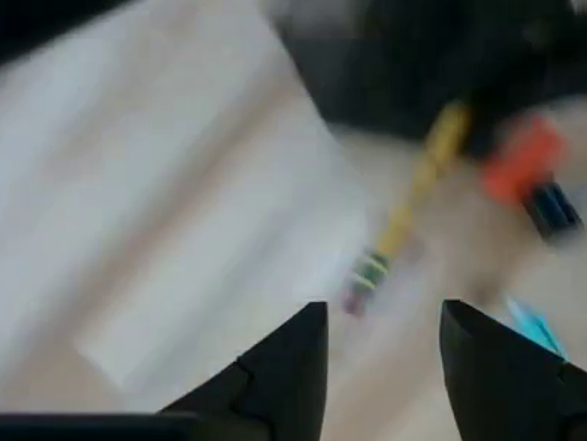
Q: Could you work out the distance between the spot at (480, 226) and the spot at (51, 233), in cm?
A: 28.0 cm
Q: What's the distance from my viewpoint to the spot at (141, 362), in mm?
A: 297 mm
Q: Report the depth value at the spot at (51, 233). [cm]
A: 34.5 cm
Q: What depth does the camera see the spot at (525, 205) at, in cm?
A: 25.0 cm
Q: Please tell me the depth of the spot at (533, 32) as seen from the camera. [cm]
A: 14.9 cm
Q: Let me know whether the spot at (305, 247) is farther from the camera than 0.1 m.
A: yes
